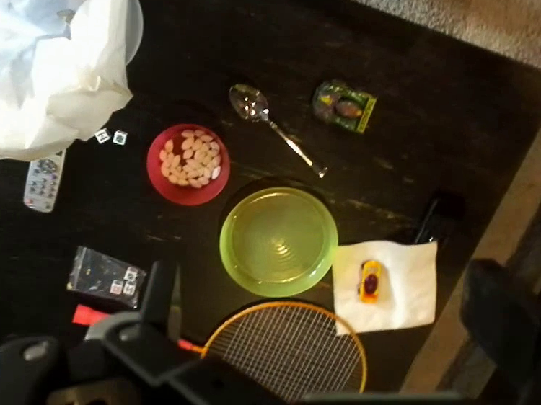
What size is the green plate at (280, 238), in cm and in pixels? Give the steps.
True span ≈ 18.7 cm
Edges: (219, 242), (337, 242)
Span in the image = 337 - 219 = 118 px
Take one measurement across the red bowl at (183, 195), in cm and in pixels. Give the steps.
True span ≈ 12.6 cm
Edges: (146, 165), (229, 165)
Span in the image = 229 - 146 = 83 px
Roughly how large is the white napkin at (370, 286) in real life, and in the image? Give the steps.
True span ≈ 16.7 cm
Edges: (333, 286), (436, 286)
Span in the image = 436 - 333 = 103 px
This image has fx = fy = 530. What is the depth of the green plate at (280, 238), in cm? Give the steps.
Distance = focal length * true span / span in the image = 530 * 18.7 / 118 = 84.0 cm
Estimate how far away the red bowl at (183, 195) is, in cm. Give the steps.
Distance = focal length * true span / span in the image = 530 * 12.6 / 83 = 80.5 cm
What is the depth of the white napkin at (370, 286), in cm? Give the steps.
Distance = focal length * true span / span in the image = 530 * 16.7 / 103 = 85.9 cm
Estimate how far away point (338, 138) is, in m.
0.795
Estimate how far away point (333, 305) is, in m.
0.891
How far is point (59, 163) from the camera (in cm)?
81.1
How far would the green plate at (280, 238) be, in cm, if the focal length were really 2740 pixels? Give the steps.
Distance = focal length * true span / span in the image = 2740 * 18.7 / 118 = 434.2 cm
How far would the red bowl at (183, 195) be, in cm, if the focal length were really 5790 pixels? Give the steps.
Distance = focal length * true span / span in the image = 5790 * 12.6 / 83 = 879.0 cm
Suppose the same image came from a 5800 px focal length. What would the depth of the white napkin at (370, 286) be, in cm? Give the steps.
Distance = focal length * true span / span in the image = 5800 * 16.7 / 103 = 940.4 cm
